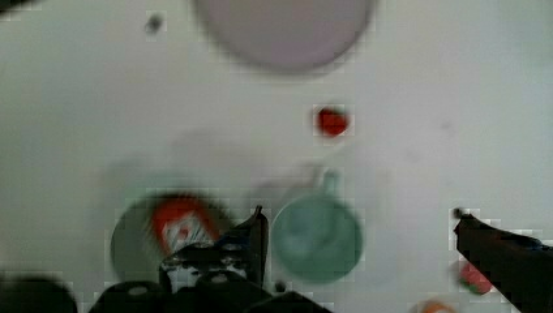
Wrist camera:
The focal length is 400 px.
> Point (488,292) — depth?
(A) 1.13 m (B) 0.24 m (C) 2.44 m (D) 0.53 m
D
